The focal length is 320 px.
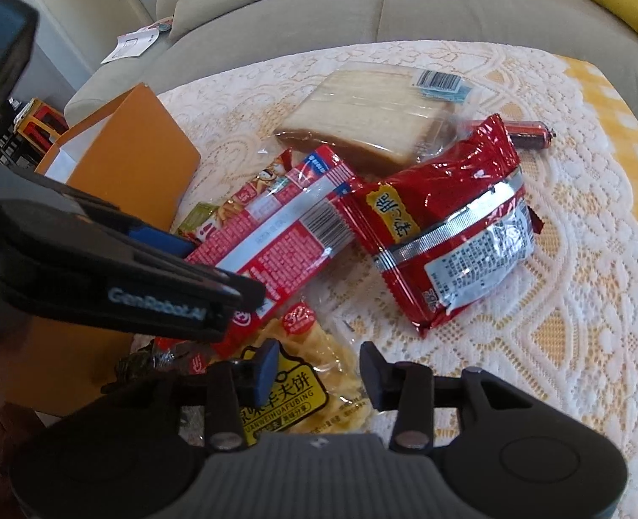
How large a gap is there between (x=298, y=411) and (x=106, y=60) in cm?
126.9

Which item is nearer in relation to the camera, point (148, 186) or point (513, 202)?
point (513, 202)

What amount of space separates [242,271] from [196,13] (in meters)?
1.007

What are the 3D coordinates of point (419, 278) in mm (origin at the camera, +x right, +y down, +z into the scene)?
(52, 10, 160)

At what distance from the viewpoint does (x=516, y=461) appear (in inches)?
1.69

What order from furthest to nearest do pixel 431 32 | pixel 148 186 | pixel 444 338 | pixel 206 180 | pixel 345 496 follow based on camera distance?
pixel 431 32 → pixel 206 180 → pixel 148 186 → pixel 444 338 → pixel 345 496

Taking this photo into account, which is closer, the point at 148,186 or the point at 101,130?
the point at 101,130

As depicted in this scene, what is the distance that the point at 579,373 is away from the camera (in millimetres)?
129

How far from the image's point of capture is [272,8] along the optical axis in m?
0.591

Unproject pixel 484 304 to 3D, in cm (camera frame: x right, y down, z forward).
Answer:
(9.8, 2.6, 16.9)

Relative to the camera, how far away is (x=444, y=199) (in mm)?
149

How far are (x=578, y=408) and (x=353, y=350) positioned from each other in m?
0.144

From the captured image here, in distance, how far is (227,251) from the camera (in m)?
0.178

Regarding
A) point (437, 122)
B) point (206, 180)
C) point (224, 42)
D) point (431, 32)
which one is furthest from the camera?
point (224, 42)

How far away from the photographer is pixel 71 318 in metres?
0.065

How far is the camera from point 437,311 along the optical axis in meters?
0.164

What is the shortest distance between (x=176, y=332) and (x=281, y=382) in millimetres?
73

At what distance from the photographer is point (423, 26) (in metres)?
0.385

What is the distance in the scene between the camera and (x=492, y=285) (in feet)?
0.533

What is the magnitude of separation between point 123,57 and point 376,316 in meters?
1.164

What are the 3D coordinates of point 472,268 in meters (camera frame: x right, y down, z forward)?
(0.080, 0.004, 0.152)

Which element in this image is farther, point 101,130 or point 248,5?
point 248,5

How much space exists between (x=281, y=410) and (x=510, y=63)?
1.364 ft
